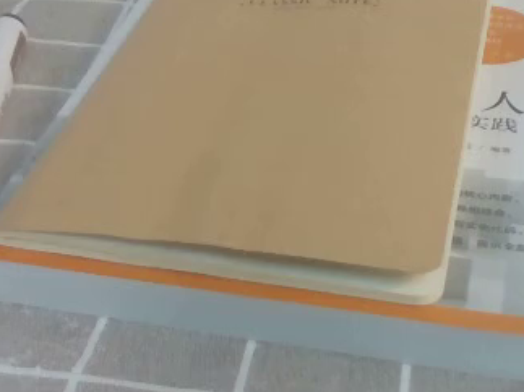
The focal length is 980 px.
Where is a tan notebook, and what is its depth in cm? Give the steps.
Location: (276, 119)
Opposite edges: (99, 78), (465, 132)
Size in the image = √((465 − 99)² + (132 − 78)²) = 370 px
True size ≈ 13.7 cm
Depth = focal length × true size ÷ size in the image = 980 × 13.7 ÷ 370 = 36.3 cm
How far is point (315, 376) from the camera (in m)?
0.29
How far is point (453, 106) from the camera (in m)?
0.35
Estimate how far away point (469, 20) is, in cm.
40.0
